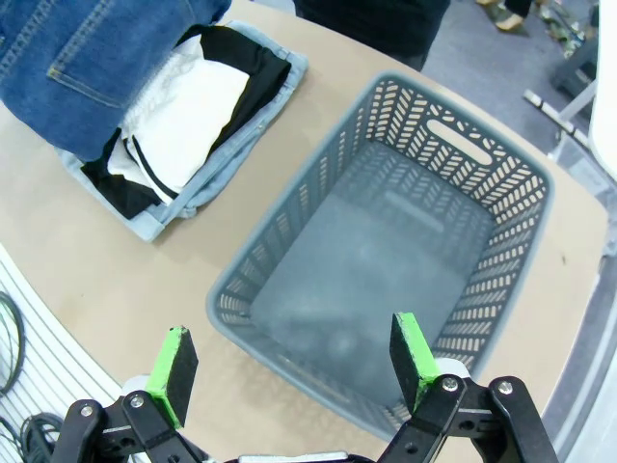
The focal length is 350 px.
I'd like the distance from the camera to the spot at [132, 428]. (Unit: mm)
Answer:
80 millimeters
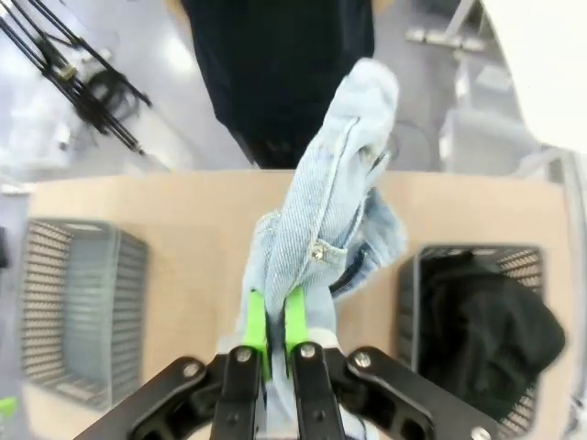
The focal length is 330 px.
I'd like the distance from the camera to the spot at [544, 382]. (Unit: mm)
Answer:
468 millimeters
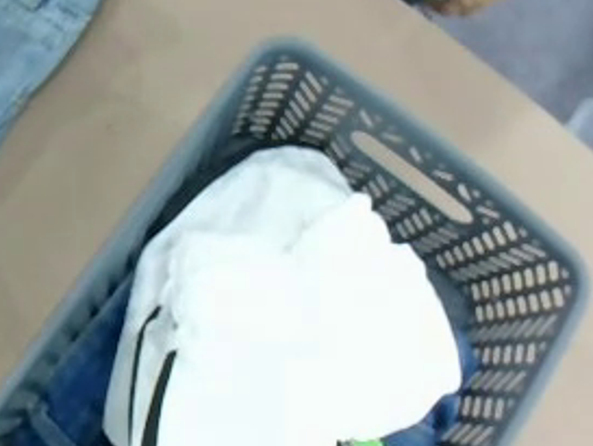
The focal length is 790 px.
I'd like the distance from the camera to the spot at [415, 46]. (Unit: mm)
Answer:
561 millimeters
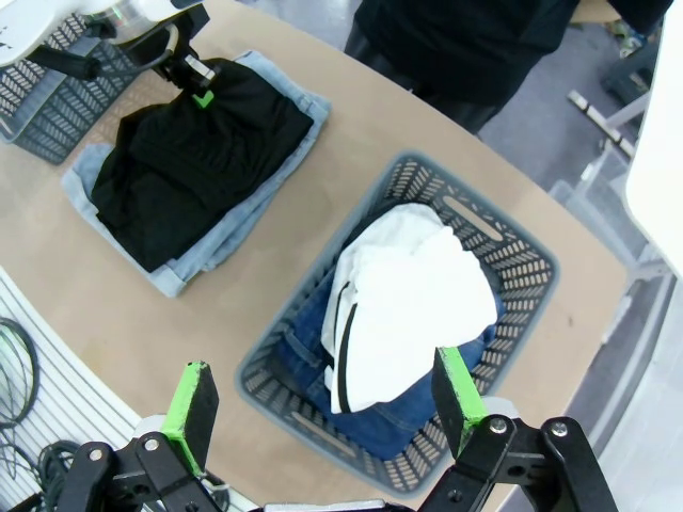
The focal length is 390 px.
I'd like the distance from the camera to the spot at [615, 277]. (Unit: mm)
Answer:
515 millimeters
